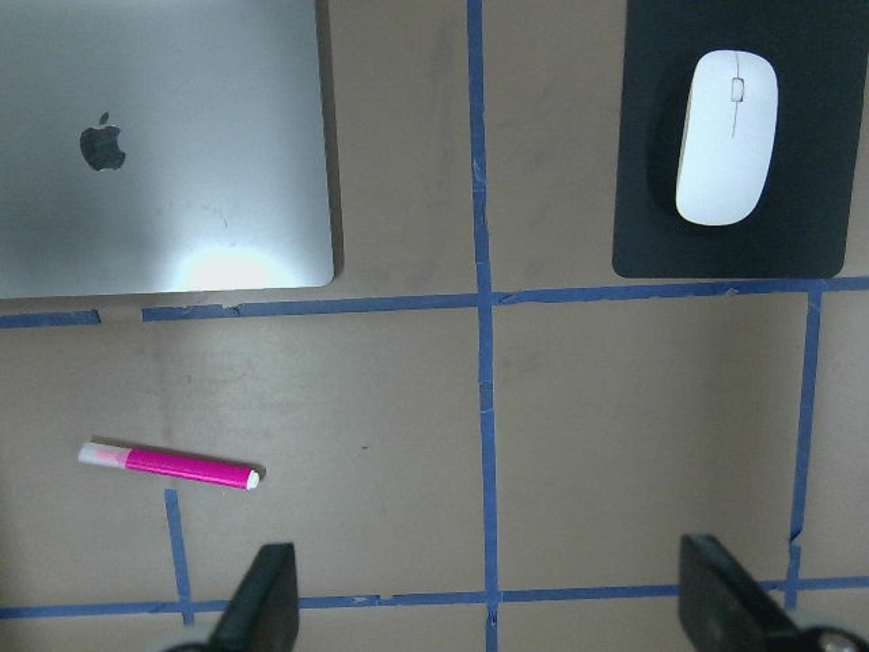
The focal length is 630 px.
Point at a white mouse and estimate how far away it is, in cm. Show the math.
Location: (728, 135)
Endpoints: (716, 224), (740, 52)
Size in the image = √((740 - 716)² + (224 - 52)²) = 174 px
Physical size ≈ 11.2 cm
Distance from the camera = focal length · physical size / size in the image = 630 · 11.2 / 174 = 40.6 cm
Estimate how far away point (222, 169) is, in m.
0.432
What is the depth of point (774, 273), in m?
0.451
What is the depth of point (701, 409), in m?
0.471
